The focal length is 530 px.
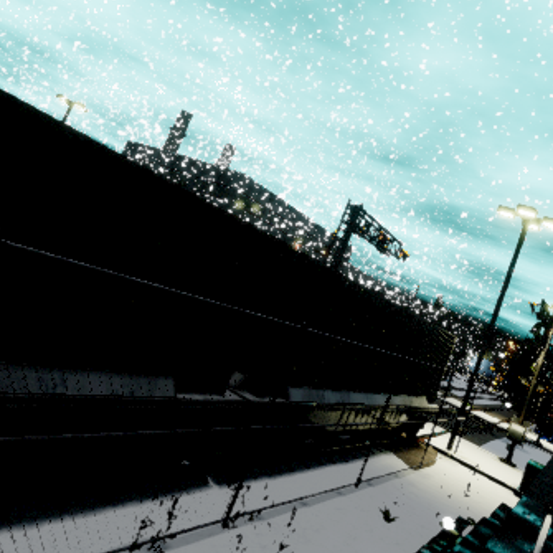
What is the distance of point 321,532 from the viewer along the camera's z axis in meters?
9.65

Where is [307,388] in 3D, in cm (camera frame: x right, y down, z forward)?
(66, 221, 1118)

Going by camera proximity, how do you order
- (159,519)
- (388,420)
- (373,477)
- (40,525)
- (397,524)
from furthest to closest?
(388,420)
(373,477)
(397,524)
(159,519)
(40,525)

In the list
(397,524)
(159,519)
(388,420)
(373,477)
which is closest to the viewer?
(159,519)

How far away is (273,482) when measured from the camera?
10516 mm

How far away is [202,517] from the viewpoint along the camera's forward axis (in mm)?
8206

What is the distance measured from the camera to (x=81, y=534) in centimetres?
655

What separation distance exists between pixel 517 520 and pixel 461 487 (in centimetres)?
1298

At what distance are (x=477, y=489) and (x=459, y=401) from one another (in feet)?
94.7

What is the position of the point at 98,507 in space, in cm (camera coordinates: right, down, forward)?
(-222, 282, 711)

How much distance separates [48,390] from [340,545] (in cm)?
598

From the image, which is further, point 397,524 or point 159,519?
point 397,524

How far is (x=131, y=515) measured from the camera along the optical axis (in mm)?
7330

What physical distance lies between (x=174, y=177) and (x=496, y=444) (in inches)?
2327

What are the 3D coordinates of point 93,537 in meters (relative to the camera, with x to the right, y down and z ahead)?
(-2.10, 2.95, 6.61)

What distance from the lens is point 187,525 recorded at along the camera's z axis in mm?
7835

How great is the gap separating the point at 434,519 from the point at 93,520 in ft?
28.9

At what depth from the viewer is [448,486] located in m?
16.5

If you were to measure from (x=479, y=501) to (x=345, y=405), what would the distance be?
6.65 m

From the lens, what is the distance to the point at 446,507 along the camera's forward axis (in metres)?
14.2

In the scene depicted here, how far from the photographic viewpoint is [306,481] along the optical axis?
11430mm

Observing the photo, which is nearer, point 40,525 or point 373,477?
point 40,525
